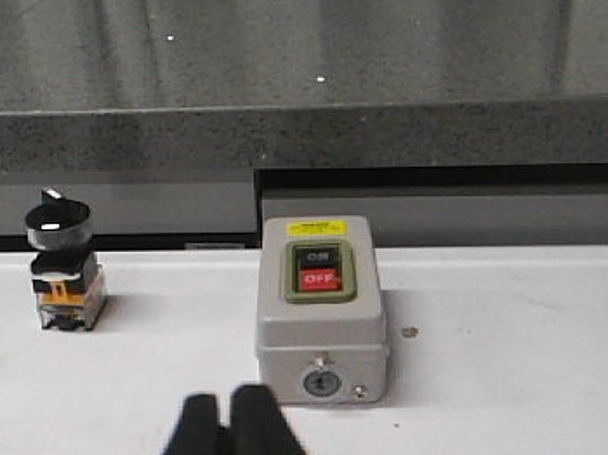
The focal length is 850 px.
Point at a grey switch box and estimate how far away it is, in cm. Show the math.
Pixel: (320, 309)
Edges: (257, 310), (383, 310)
Size in the image = 383 - 257 = 126 px
Real size ~ 5.5 cm
Depth = focal length * real size / size in the image = 850 * 5.5 / 126 = 37.1 cm
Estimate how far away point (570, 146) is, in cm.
47.8
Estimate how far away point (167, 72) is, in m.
0.571
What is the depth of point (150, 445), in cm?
38.4
